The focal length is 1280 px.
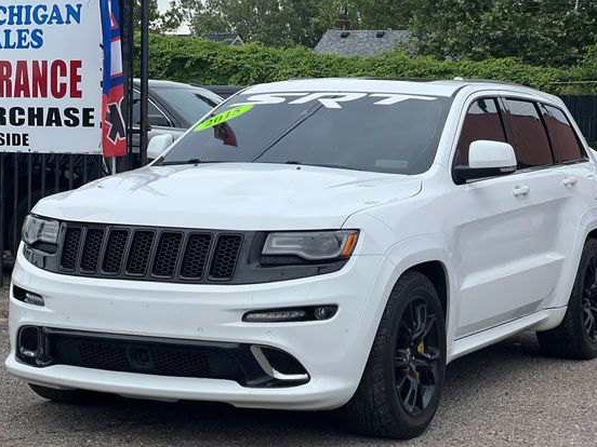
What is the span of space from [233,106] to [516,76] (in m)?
27.9

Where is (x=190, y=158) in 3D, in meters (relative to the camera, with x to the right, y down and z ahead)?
(-0.58, -0.35, 6.89)

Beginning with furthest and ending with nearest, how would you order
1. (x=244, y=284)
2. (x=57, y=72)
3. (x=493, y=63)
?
(x=493, y=63) → (x=57, y=72) → (x=244, y=284)

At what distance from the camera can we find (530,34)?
4613 centimetres

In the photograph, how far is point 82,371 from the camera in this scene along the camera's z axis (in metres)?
5.48

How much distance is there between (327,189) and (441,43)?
4347cm

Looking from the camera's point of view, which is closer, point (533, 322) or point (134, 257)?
point (134, 257)

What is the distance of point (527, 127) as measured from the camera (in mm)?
7685

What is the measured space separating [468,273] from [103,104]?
4.20 metres

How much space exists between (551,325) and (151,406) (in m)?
2.53

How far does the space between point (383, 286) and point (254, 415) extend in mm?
1119

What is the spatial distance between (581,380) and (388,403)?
221cm

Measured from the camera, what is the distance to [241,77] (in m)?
32.5

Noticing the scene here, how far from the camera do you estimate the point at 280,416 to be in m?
6.12

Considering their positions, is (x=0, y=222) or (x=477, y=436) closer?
(x=477, y=436)

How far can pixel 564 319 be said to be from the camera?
7.74 metres

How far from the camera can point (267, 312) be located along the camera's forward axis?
5.17 metres

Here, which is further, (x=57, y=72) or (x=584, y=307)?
(x=57, y=72)

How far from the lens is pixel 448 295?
20.0 feet

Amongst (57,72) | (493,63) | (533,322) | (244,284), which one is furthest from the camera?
(493,63)

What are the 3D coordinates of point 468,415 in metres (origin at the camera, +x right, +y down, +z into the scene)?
(0.84, 0.95, 6.32)

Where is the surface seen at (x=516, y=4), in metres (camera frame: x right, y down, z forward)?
(8.05, -8.09, 47.39)

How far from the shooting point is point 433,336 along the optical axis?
5931mm
